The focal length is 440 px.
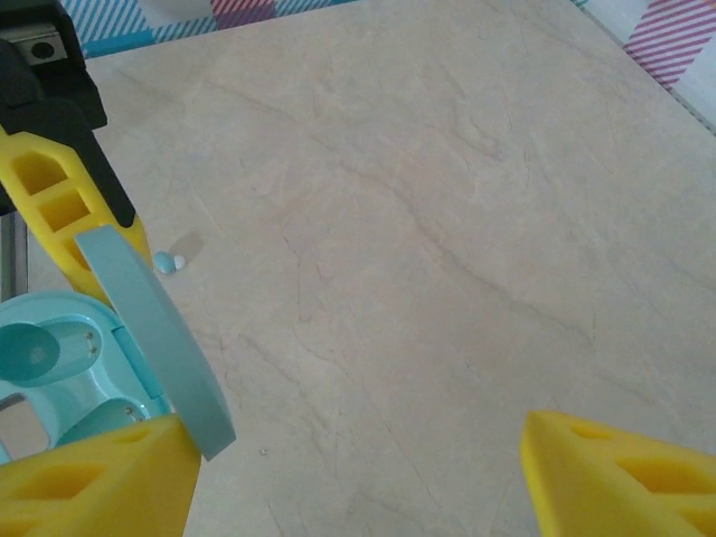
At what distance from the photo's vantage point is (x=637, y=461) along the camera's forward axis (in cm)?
6.9

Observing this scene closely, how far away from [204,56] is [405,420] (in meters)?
0.486

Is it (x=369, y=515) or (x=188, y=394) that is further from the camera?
(x=369, y=515)

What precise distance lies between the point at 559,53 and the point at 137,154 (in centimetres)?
51.5

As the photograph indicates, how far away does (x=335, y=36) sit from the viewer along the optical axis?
0.559m

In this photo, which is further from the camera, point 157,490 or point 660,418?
point 660,418

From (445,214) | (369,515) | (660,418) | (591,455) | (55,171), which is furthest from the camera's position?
(445,214)

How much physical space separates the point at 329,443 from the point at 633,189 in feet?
1.255

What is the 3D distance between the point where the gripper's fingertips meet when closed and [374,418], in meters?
0.251

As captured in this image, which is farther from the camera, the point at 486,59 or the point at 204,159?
the point at 486,59

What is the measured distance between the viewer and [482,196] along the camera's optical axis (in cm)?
43.3

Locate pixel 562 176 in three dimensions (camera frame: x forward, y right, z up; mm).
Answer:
(446, 214, 96)

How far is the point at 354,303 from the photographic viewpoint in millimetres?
377

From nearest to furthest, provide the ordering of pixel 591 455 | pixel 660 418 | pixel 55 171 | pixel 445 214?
pixel 591 455, pixel 55 171, pixel 660 418, pixel 445 214

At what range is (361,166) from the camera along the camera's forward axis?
17.81 inches

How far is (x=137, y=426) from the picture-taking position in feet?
0.272

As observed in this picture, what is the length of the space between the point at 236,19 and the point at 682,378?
2.206 ft

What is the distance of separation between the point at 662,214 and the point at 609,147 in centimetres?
9.2

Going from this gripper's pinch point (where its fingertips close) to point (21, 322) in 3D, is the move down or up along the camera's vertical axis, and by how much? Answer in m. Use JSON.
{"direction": "up", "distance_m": 0.022}

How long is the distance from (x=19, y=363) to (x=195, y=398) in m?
0.058

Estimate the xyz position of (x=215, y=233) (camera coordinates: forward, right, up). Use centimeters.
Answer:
(41.3, -12.9, 3.5)

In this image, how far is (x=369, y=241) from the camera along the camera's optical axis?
408 mm

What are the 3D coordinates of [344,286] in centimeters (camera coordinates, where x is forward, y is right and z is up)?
(38.5, -0.8, -1.5)

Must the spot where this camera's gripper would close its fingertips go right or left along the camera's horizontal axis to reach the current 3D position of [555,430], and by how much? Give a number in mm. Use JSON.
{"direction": "right", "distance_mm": 35}

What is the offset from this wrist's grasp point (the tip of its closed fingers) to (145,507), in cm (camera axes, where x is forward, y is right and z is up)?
(-2.1, -3.6, -0.4)

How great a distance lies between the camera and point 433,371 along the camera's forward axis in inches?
13.71

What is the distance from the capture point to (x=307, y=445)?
1.055ft
